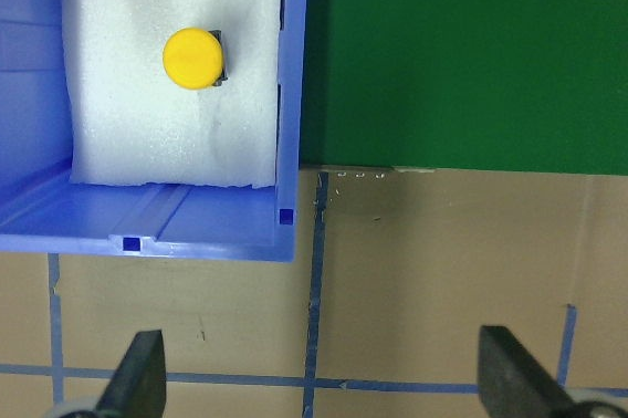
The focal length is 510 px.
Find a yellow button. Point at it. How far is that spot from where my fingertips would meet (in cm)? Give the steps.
Where the fingertips would meet: at (317, 340), depth ≈ 16.0 cm
Yellow button: at (191, 50), depth ≈ 32.2 cm
Ahead = object depth − fingertip depth = 32.2 − 16.0 = 16.2 cm
Right of the fingertips ≈ -6.6 cm
Down from the fingertips ≈ -12.4 cm
Total distance = √(ahead² + right² + down²) = √(16.2² + (-6.6)² + (-12.4)²) = 21.4 cm
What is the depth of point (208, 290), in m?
0.474
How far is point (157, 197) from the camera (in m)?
0.392
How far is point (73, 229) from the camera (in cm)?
33.0
